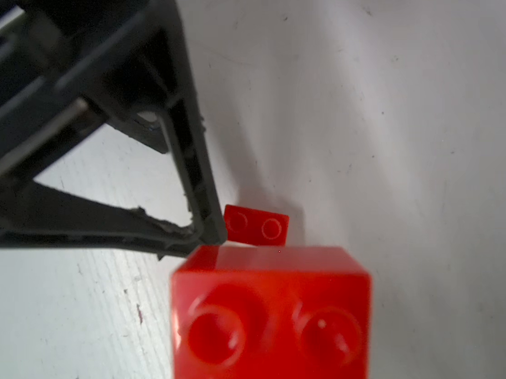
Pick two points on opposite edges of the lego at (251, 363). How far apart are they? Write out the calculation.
Actual size ~ 3.7 cm
Edges: (173, 363), (368, 363)
Apparent size = 368 - 173 = 195 px
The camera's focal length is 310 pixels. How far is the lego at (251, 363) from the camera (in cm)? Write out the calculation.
Distance from the camera = focal length * actual size / apparent size = 310 * 3.7 / 195 = 5.9 cm
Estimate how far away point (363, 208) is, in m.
0.16
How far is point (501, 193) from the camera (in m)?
0.16
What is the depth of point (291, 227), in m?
0.16
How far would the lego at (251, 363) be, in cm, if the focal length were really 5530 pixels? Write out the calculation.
Distance from the camera = focal length * actual size / apparent size = 5530 * 3.7 / 195 = 104.9 cm
